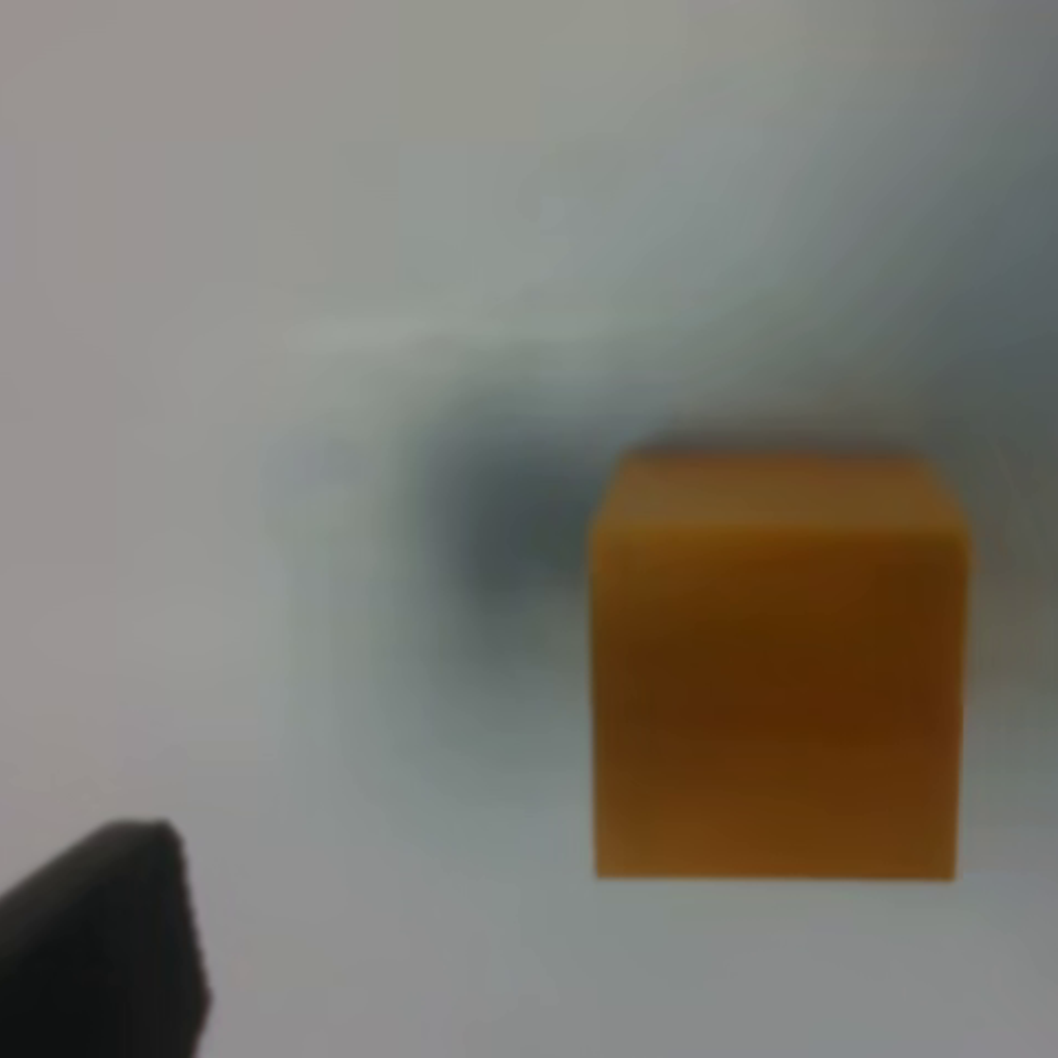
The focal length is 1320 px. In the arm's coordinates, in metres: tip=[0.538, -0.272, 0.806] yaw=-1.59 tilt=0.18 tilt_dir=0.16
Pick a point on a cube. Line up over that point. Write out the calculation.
Cube: at (776, 660)
Where the gripper would land: (726, 790)
Gap right in the picture ~ 0.005 m
Gap up in the picture ~ 0.014 m
Picture right, in the arm's axes = (cos(yaw), sin(yaw)) = (cos(-1.59), sin(-1.59)) = (-0.019, -1.000)
Picture up, in the arm's axes = (-sin(yaw), cos(yaw)) = (1.000, -0.019)
Move = gap right * picture right + gap up * picture up = 0.005 * (-0.019, -1.000) + 0.014 * (1.000, -0.019) = (0.014, -0.005) m
Target = tip + move = (0.538, -0.272) + (0.014, -0.005) = (0.552, -0.277) m
Distance to move = sqrt(0.014**2 + (-0.005)**2) = 0.015 m
Lined up already (within 0.02 m)? 0.015 < 0.02, so yes
